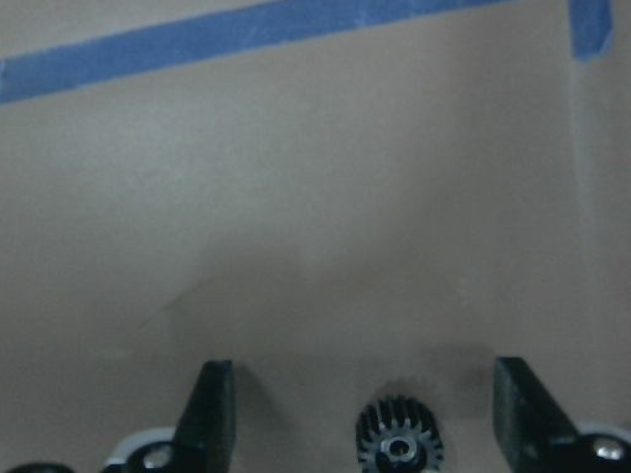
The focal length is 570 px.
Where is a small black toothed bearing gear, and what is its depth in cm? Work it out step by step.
Location: (397, 436)
Opposite edges: (356, 434), (438, 434)
Apparent span = 438 - 356 = 82 px
Physical span ~ 2.1 cm
Distance = focal length * physical span / apparent span = 570 * 2.1 / 82 = 14.6 cm
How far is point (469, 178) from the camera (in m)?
0.142
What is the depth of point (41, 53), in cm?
13.5
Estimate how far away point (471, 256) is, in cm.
14.6
